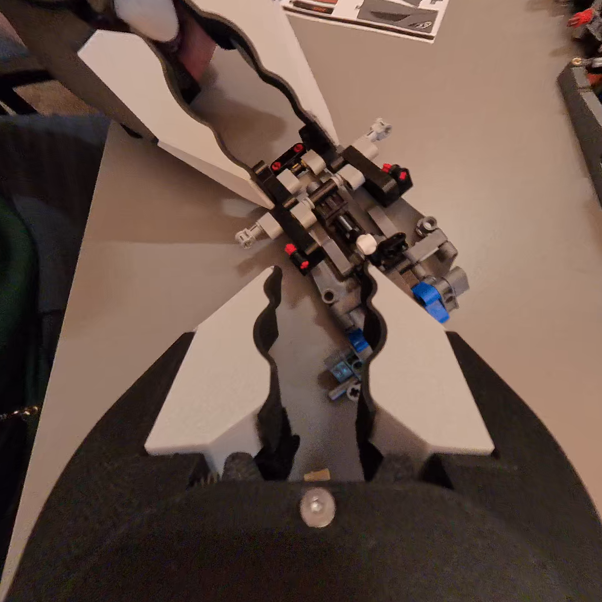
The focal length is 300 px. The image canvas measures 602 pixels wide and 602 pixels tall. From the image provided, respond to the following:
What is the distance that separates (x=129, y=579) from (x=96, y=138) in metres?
0.363

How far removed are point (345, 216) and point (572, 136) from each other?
0.529ft

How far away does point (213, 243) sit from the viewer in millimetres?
191

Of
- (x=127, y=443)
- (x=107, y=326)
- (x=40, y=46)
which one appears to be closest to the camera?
(x=127, y=443)

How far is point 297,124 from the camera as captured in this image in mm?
206

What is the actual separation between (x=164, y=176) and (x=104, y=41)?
0.082m

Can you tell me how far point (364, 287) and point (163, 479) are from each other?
9.3cm

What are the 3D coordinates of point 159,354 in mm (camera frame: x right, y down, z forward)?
(-78, 30, 178)

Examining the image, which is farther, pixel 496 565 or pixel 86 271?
pixel 86 271

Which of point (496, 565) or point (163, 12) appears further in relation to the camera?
point (163, 12)

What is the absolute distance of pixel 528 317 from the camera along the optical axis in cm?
15.6

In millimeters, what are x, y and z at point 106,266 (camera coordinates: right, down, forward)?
(-119, -22, 196)

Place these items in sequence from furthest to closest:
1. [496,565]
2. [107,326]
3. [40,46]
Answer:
[107,326], [40,46], [496,565]

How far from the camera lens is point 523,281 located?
16.1 cm

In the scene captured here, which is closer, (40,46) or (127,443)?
(127,443)

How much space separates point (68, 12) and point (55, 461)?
207 mm

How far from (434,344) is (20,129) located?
0.406m

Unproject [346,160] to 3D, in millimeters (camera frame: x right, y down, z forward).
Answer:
(25, -75, 158)

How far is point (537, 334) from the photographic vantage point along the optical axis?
0.153 metres

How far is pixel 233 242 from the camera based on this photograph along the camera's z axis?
190mm

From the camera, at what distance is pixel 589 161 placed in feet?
0.556

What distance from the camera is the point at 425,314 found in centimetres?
9.7

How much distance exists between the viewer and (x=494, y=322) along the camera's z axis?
158mm
